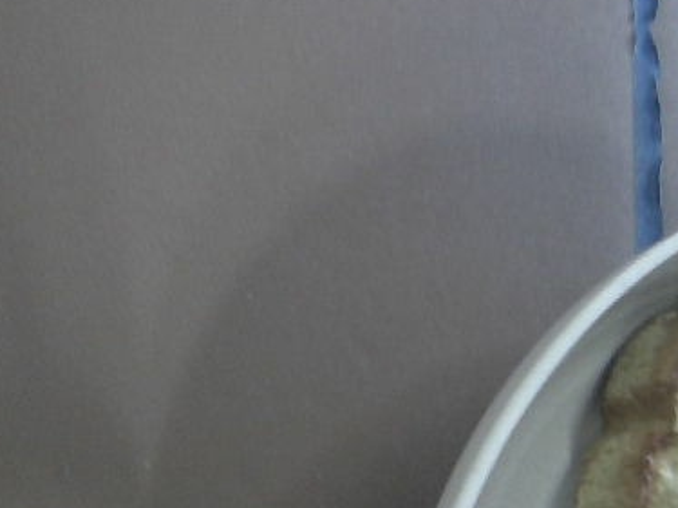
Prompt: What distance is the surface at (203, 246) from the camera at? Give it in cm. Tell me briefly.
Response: Its depth is about 20.8 centimeters.

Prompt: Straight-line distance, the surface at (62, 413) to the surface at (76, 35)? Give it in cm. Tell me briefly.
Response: Just about 8.8 centimeters.

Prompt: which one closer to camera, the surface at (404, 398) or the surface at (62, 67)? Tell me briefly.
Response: The surface at (62, 67).

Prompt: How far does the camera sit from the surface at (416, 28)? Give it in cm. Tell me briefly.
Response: Estimated at 23.4 centimeters.

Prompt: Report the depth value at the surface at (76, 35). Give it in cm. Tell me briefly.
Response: 19.7 centimeters or so.

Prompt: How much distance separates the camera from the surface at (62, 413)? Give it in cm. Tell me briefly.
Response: Maybe 19.3 centimeters.

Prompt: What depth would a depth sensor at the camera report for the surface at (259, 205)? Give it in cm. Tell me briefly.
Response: It's roughly 21.4 centimeters from the lens.

